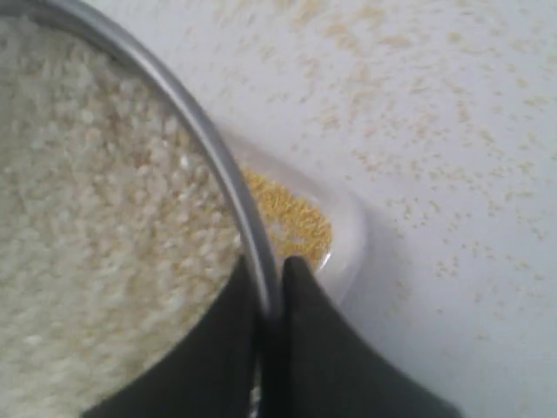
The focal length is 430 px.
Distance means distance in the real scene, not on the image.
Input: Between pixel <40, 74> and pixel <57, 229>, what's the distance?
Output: I'd say 1.9 inches.
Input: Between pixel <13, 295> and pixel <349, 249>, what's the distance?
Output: I'd say 4.9 inches.
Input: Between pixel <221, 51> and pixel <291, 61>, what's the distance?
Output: I'd say 1.3 inches.
